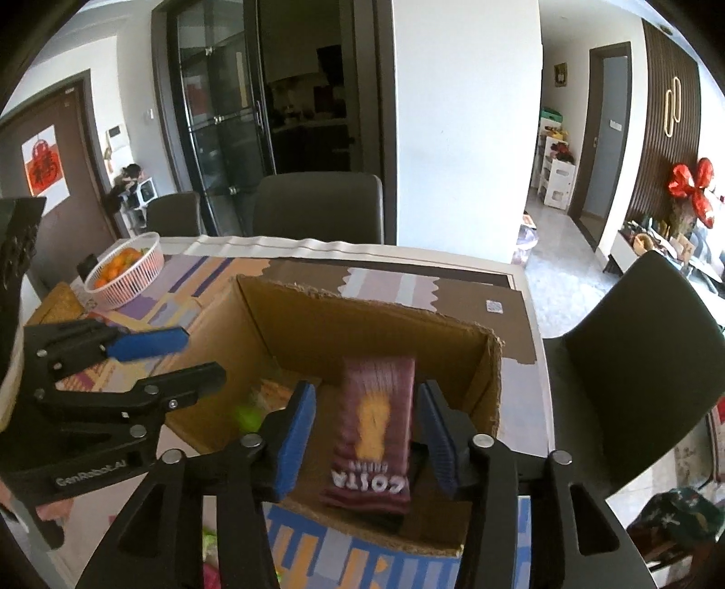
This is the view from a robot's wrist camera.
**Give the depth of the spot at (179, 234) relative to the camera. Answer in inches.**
28.2

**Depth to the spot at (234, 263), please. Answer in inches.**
21.2

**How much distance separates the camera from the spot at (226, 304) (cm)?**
22.9

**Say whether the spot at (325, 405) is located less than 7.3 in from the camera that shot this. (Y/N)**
N.

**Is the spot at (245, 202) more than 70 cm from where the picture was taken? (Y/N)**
Y.

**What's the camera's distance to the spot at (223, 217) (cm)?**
172.4

